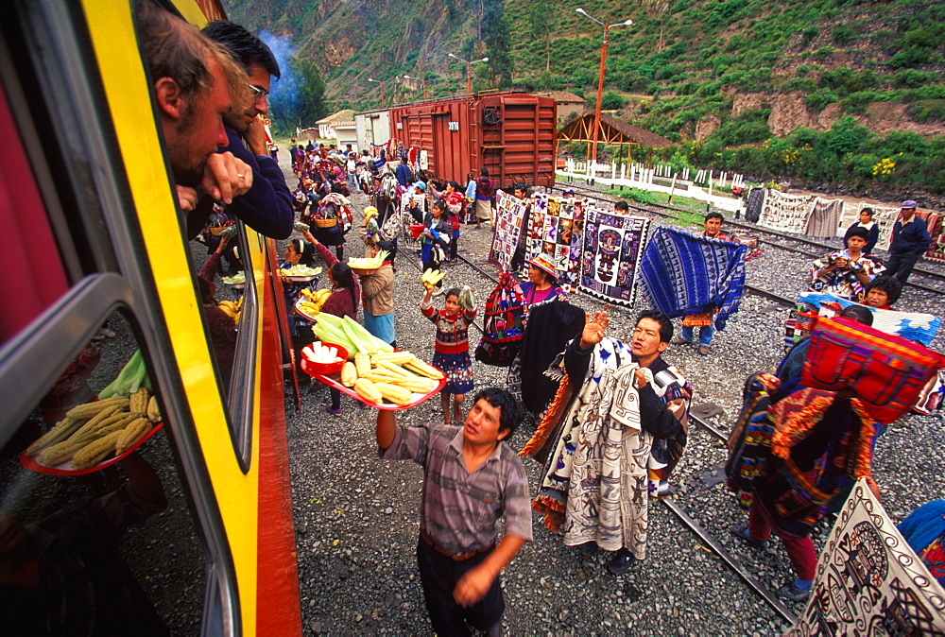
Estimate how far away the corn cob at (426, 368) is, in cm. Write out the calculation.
Edge pixels: (409, 361), (443, 378)
Physical span ≈ 17.3 cm
Apparent span = √((443 − 409)² + (378 − 361)²) = 38 px
Focal length ≈ 460 px
Distance from the camera = focal length × physical span / apparent span = 460 × 17.3 / 38 = 209.4 cm
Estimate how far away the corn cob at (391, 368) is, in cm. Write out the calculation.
Edge pixels: (373, 361), (415, 376)
Physical span ≈ 19.4 cm
Apparent span = √((415 − 373)² + (376 − 361)²) = 45 px
Distance from the camera = focal length × physical span / apparent span = 460 × 19.4 / 45 = 198.3 cm
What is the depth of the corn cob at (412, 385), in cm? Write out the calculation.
Edge pixels: (391, 382), (439, 382)
Physical span ≈ 19.7 cm
Apparent span = 439 − 391 = 48 px
Distance from the camera = focal length × physical span / apparent span = 460 × 19.7 / 48 = 188.8 cm
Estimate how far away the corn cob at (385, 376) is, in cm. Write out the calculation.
Edge pixels: (360, 377), (403, 376)
Physical span ≈ 18.3 cm
Apparent span = √((403 − 360)² + (377 − 376)²) = 43 px
Distance from the camera = focal length × physical span / apparent span = 460 × 18.3 / 43 = 195.8 cm
